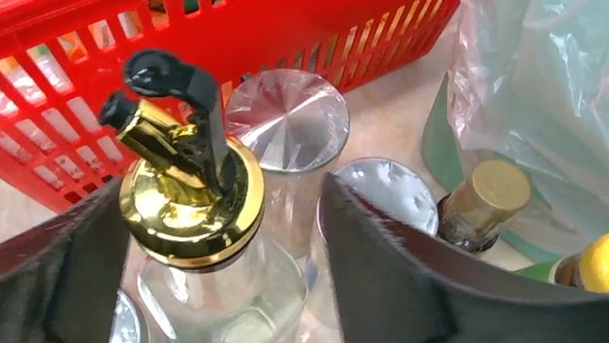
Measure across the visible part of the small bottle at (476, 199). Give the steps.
Real size: about 2.8 cm
Edges: (461, 184), (503, 225)
Apparent size = sqrt((503 - 461)^2 + (225 - 184)^2) = 59 px
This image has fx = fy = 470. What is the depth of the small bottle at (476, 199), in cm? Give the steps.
Depth = focal length * real size / apparent size = 470 * 2.8 / 59 = 22.3 cm
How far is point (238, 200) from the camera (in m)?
0.104
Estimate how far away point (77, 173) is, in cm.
32.5
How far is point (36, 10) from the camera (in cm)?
18.9
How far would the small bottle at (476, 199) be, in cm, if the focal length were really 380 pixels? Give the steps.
Depth = focal length * real size / apparent size = 380 * 2.8 / 59 = 18.0 cm
